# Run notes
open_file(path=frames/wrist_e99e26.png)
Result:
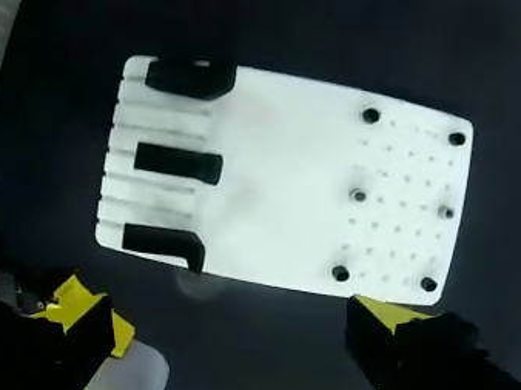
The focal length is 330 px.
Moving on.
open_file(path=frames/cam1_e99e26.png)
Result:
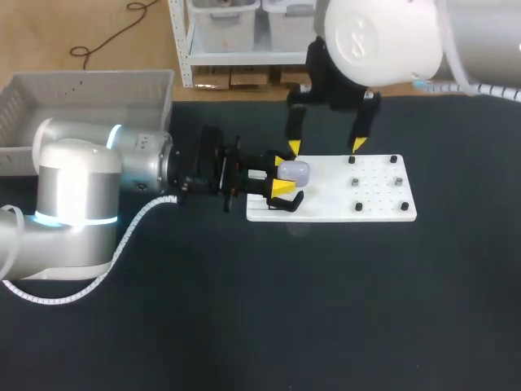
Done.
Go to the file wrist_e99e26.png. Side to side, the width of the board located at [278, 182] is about 15.8 centimeters.
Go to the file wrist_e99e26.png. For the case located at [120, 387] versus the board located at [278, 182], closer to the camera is the case.
